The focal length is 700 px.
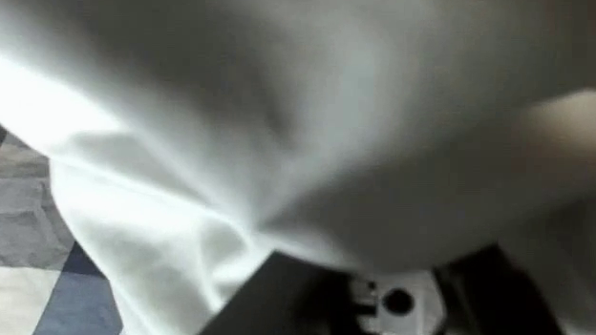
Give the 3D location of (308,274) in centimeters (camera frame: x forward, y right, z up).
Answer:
(11.2, 0.2, -1.7)

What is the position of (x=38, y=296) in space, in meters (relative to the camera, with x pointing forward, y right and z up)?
(0.550, -0.183, -0.092)

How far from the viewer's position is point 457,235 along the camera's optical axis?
14.7 centimetres

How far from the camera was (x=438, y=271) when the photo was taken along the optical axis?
0.370ft

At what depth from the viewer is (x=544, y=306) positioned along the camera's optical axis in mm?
94

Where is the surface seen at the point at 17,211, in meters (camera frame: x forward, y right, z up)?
(0.513, -0.186, -0.028)

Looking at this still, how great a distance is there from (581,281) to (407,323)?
0.029 metres

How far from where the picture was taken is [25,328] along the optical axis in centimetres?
55.4

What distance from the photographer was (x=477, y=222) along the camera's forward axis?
0.146 metres

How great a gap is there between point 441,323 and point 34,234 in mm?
460

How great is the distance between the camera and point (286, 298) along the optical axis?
10.8 centimetres

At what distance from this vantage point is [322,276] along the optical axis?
0.111m

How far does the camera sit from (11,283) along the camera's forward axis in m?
0.532

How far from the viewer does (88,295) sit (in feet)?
1.889
